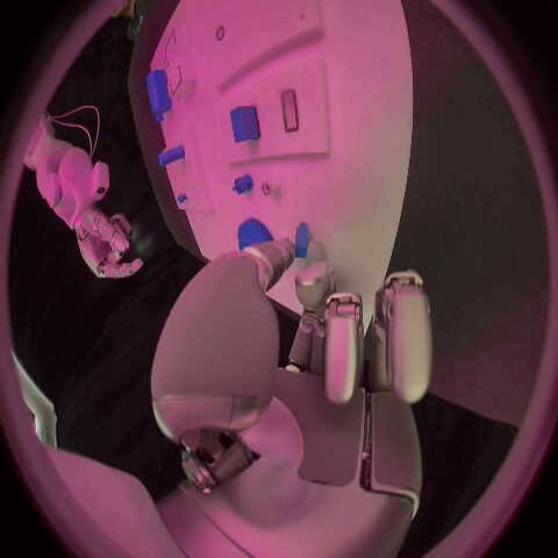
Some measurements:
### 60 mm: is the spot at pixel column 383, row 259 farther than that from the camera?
yes

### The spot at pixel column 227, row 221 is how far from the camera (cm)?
Depth: 21.4 cm.

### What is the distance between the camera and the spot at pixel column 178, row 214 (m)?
Somewhere near 0.346 m.

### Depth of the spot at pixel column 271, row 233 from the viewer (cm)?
Roughly 17.1 cm from the viewpoint.

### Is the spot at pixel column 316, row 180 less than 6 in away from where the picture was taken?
yes

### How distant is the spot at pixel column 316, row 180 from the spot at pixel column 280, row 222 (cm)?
Just about 5.5 cm.

